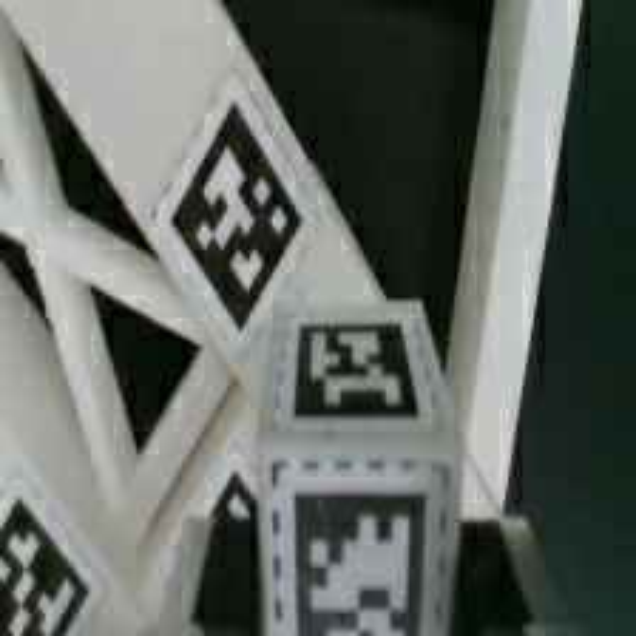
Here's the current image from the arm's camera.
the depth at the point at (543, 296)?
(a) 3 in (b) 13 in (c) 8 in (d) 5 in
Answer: c
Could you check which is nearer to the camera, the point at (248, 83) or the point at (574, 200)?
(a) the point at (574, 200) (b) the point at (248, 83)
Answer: b
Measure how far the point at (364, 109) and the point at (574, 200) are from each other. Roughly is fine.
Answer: 4 in
